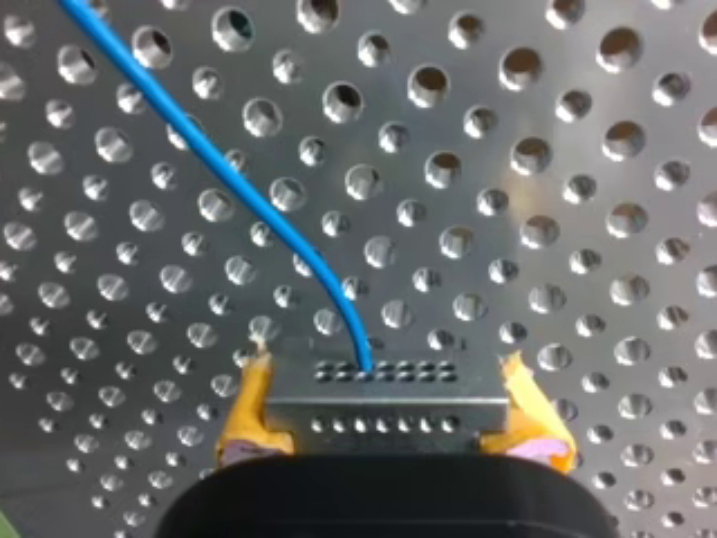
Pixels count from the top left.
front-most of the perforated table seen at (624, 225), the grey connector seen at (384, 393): the grey connector
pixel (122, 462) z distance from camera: 24.1 centimetres
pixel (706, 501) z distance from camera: 20.7 centimetres
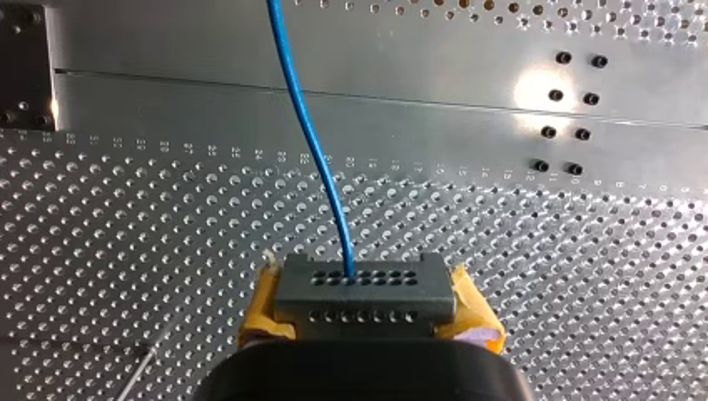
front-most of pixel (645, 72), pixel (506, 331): pixel (645, 72)
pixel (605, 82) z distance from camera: 42.0 centimetres
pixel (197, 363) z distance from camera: 49.9 centimetres
